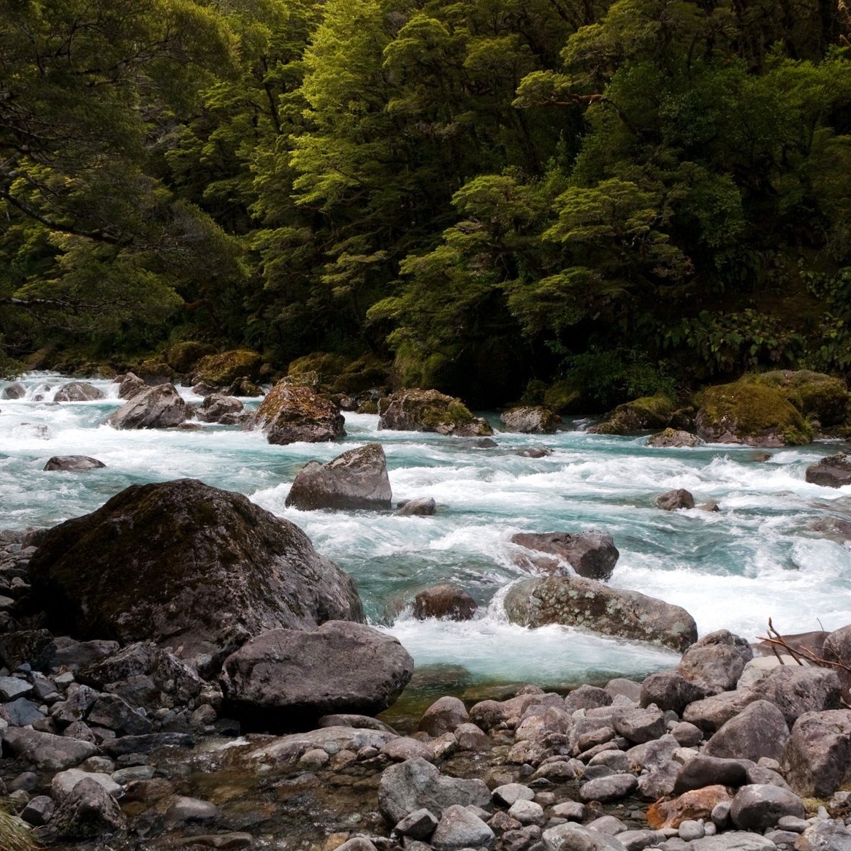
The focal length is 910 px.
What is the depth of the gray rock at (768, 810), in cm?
404.7
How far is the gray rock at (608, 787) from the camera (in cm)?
451.6
